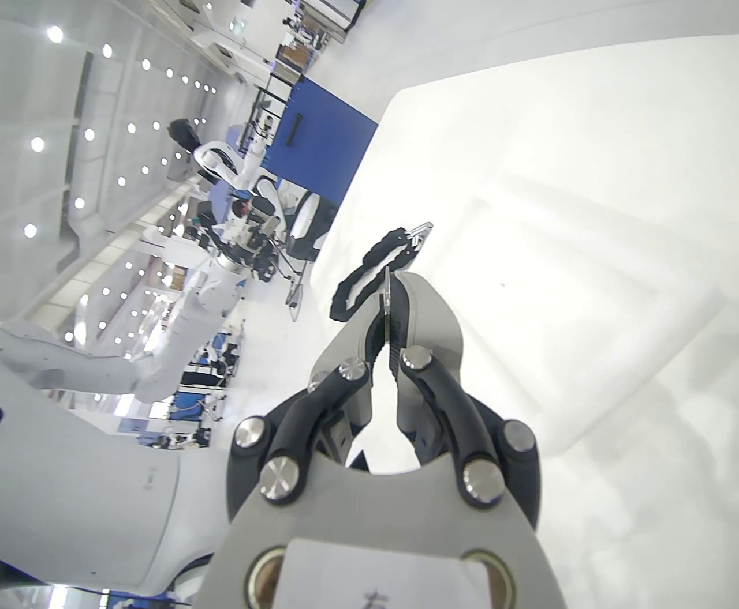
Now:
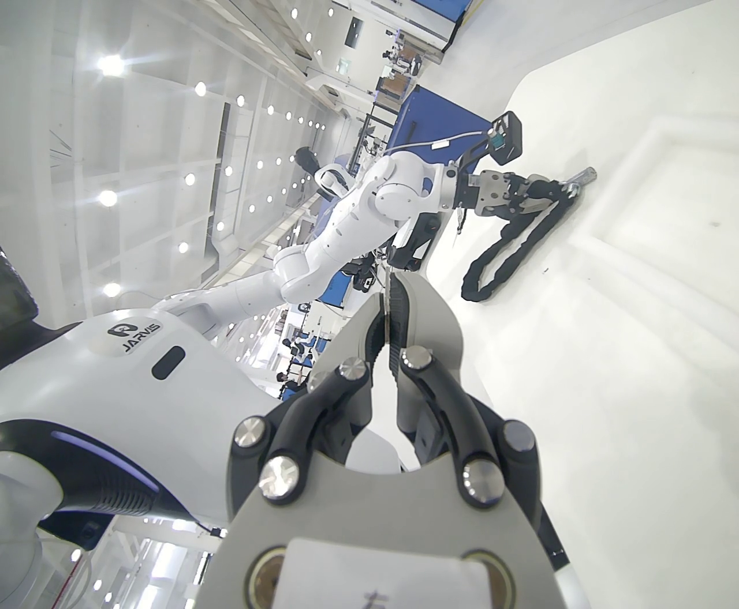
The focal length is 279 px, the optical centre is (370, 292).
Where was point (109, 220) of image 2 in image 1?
out of view
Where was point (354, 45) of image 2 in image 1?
[252, 4]
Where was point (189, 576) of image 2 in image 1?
[90, 604]
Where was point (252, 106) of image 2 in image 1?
[122, 59]
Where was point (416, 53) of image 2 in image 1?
[318, 27]
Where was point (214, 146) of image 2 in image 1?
[71, 104]
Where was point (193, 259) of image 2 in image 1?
[45, 245]
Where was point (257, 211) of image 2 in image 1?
[129, 184]
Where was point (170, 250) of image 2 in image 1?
[13, 234]
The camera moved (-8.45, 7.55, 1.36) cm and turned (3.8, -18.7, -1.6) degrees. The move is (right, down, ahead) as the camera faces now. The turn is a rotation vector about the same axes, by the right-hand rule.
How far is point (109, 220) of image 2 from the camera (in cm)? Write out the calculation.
Same point in image 1: out of view, so can't triangulate
Depth by eye: about 317.7 cm
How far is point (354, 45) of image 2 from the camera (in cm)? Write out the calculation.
Same point in image 1: (252, 4)
Lens distortion: too large to triangulate
Depth by eye: about 603.3 cm
